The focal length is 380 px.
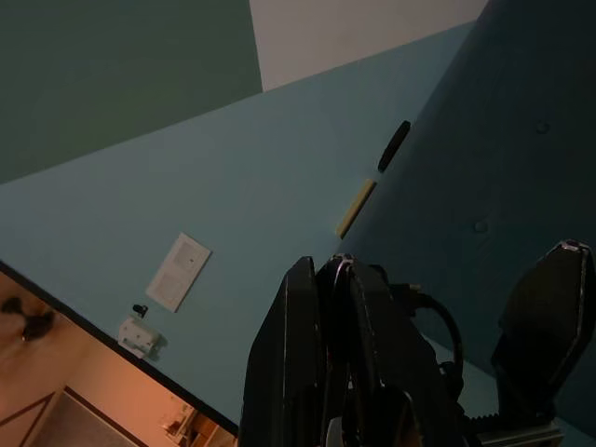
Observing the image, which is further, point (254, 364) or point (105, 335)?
point (105, 335)

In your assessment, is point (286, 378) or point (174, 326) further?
point (174, 326)

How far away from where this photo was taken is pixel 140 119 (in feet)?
3.013

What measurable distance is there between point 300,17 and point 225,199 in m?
0.453

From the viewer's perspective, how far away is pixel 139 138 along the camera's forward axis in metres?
0.923

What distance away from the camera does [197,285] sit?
2.912ft

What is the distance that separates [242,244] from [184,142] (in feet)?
0.923

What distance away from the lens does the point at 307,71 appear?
2.830 feet

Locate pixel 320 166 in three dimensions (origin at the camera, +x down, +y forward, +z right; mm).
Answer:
(-117, 850, 50)

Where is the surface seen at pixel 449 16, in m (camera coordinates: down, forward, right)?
(-0.446, 0.833, 0.333)

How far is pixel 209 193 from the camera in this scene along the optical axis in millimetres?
890

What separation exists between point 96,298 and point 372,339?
1018 millimetres

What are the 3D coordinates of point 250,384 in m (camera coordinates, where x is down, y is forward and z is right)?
(0.031, 0.070, -0.009)

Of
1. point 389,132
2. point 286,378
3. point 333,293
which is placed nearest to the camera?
point 286,378

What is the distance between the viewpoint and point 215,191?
0.888 metres

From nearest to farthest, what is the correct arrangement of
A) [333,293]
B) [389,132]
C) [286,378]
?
[286,378] < [333,293] < [389,132]

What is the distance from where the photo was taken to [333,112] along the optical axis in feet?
2.795

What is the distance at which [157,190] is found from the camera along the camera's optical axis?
0.912 meters

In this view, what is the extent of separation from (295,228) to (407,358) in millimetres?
784

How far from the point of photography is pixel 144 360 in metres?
0.909

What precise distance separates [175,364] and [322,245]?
44.8 centimetres

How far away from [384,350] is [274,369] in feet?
0.067

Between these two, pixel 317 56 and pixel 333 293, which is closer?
pixel 333 293
